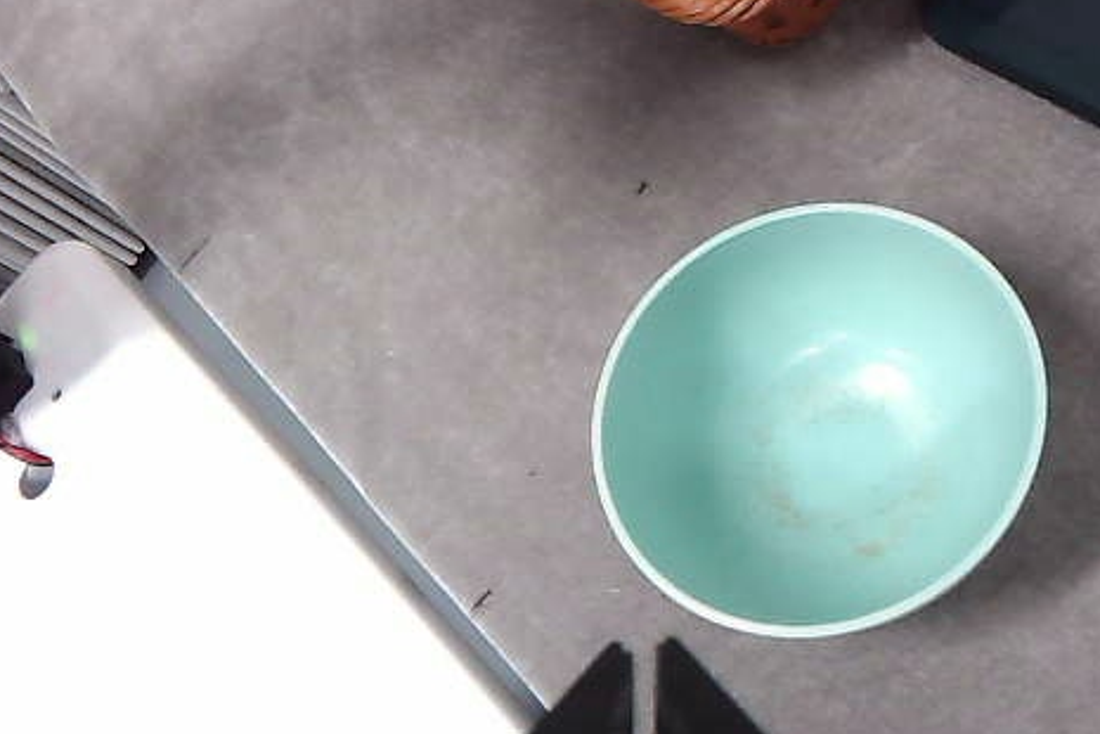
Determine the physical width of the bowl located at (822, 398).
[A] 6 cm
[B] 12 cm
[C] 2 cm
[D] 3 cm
[B]
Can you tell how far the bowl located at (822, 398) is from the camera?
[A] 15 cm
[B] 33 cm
[B]
